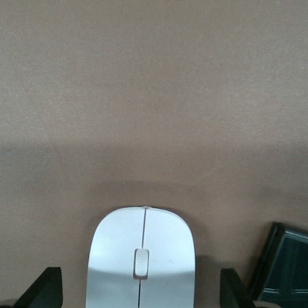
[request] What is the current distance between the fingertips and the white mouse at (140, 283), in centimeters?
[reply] about 2.2 cm
